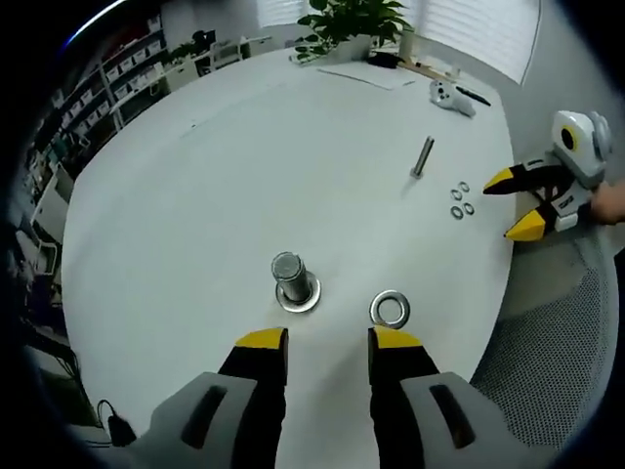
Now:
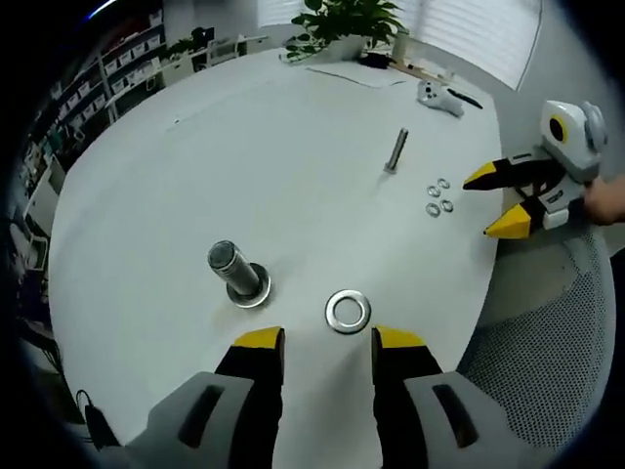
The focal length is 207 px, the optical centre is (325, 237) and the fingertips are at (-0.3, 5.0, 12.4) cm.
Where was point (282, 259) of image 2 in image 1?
[323, 262]
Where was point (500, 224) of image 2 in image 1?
[518, 228]
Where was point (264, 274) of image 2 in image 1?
[314, 280]
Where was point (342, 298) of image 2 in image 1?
[385, 298]
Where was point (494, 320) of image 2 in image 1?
[512, 314]
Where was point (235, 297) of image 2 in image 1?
[285, 302]
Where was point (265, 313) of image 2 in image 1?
[311, 316]
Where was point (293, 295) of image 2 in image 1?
[339, 298]
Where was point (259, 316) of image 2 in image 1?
[306, 319]
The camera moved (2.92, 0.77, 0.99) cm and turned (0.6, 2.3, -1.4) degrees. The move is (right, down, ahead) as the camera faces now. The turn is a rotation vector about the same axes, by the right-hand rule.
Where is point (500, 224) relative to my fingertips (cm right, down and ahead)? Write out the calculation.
Same point in image 1: (518, 228)
Lens distortion: significant, but it mostly cancels in the depth
Corrected for the turn = (518, 228) rotated by (-0.6, -2.3, 1.4) degrees = (503, 235)
Shift in y = 235 − 224 = 11 px
Pixels from centre = 235 − 237 = -2 px
Depth = (focal length × move down − pixels from centre × move ahead) ÷ shift = (207 × 0.77 − (-2) × 0.99) ÷ 11 = (159.39 − (-1.98)) ÷ 11 = 161.37 ÷ 11 = 14.7 cm
Right of the camera ≈ 17.0 cm
Down from the camera ≈ -1.3 cm
From the fingertips = (right, down, depth) − fingertips = (17.0, -1.3, 14.7) − (-0.3, 5.0, 12.4) = (17.3, -6.3, 2.3) cm
Would the fingertips close on that exact spot? no
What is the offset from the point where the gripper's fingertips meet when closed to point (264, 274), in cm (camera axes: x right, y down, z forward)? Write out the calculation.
Same point in image 1: (314, 280)
Lens distortion: small
Corrected for the turn = (314, 280) rotated by (-0.6, -2.3, 1.4) degrees = (305, 282)
Shift in x = 305 − 264 = 41 px
Pixels from centre = 305 − 325 = -20 px
Depth = (focal length × move right − pixels from centre × move ahead) ÷ shift = (207 × 2.92 − (-20) × 0.99) ÷ 41 = (604.44 − (-19.8)) ÷ 41 = 624.24 ÷ 41 = 15.2 cm
Right of the camera ≈ -4.7 cm
Down from the camera ≈ 2.8 cm
From the fingertips = (right, down, depth) − fingertips = (-4.7, 2.8, 15.2) − (-0.3, 5.0, 12.4) = (-4.4, -2.2, 2.8) cm
Would the fingertips close on that exact spot? no
